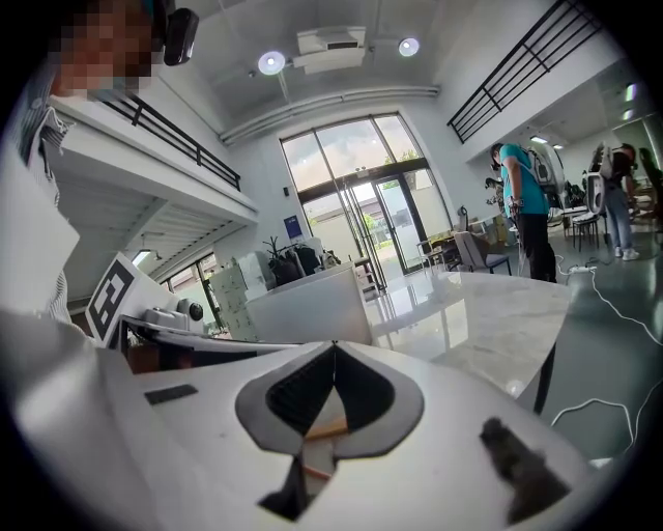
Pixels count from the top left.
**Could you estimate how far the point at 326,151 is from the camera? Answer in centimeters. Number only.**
344.1

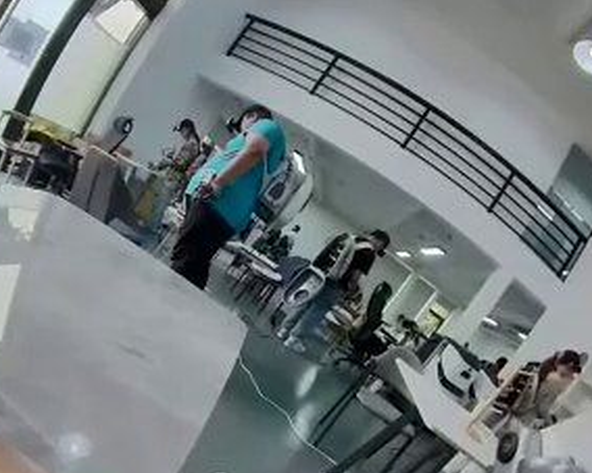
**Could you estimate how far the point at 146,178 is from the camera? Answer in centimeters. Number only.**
441.0

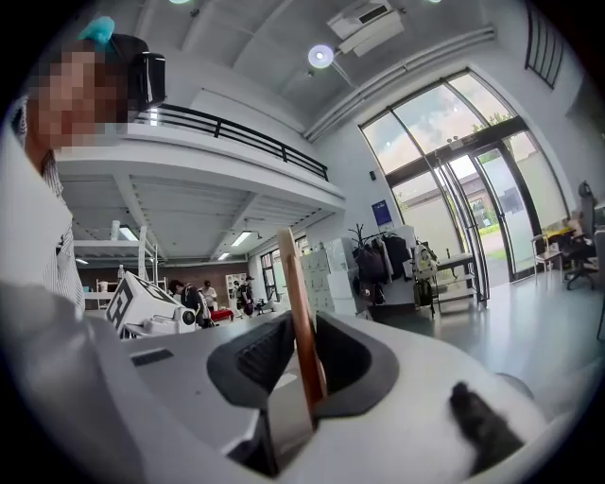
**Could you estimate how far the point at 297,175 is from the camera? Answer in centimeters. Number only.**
216.9

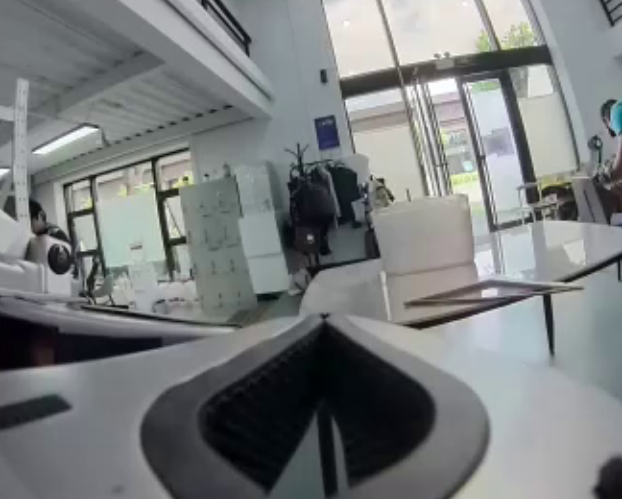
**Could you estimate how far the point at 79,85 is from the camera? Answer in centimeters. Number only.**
211.6

